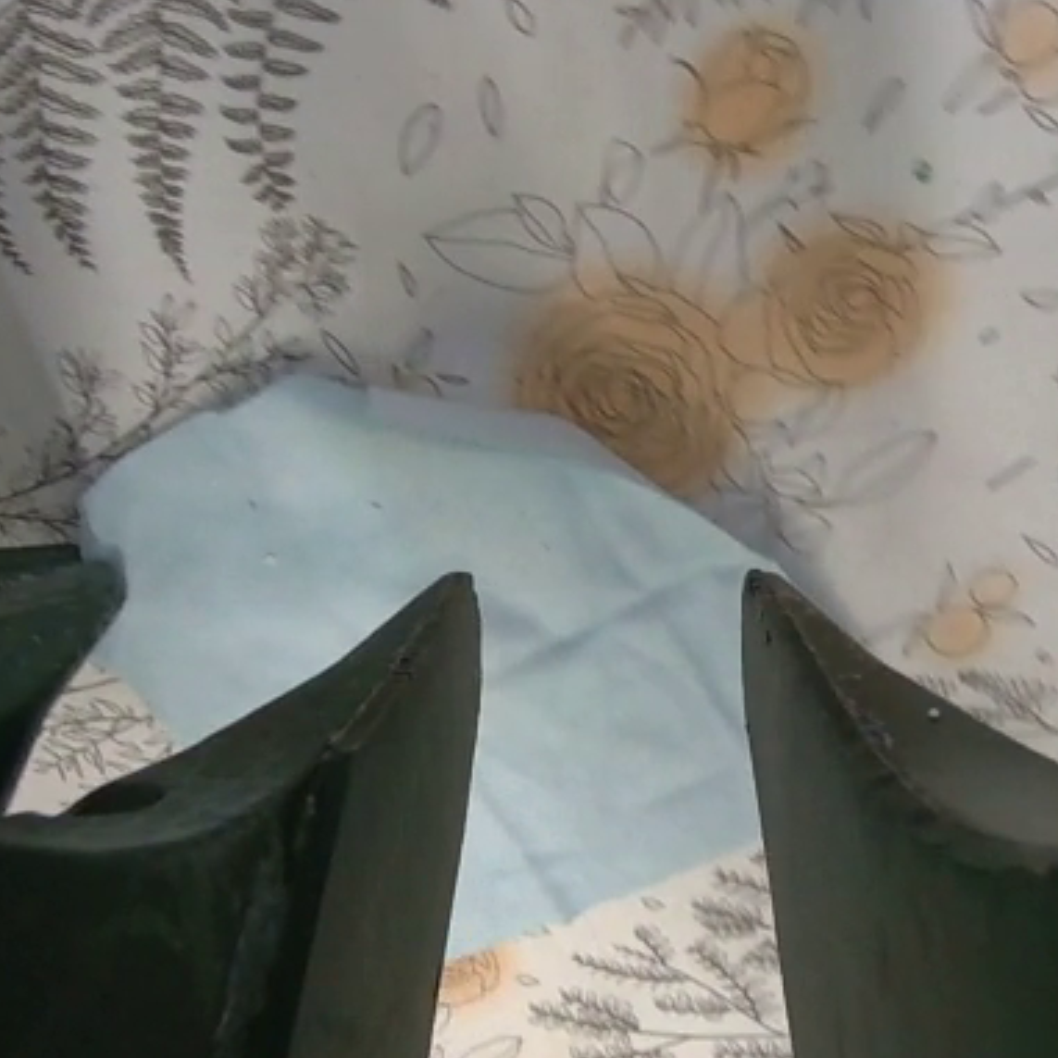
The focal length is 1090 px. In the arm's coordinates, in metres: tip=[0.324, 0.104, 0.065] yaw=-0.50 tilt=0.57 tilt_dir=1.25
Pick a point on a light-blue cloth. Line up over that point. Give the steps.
Light-blue cloth: at (276, 523)
Spot straight below the gripper: (641, 477)
Error right in the picture ≈ -0.071 m
Error up in the picture ≈ -0.012 m
Picture right, in the arm's axes = (cos(yaw), sin(yaw)) = (cos(-0.50), sin(-0.50)) = (0.878, -0.479)
Picture up, in the arm's axes = (-sin(yaw), cos(yaw)) = (0.479, 0.878)
Move = error right × picture right + error up × picture up = -0.071 × (0.878, -0.479) + (-0.012) × (0.479, 0.878) = (-0.068, 0.023) m
Target = tip + move = (0.324, 0.104) + (-0.068, 0.023) = (0.256, 0.127) m
Distance to move = √((-0.068)² + 0.023²) = 0.072 m
Lined up to begin with (within 0.02 m)? 0.072 ≥ 0.02, so no
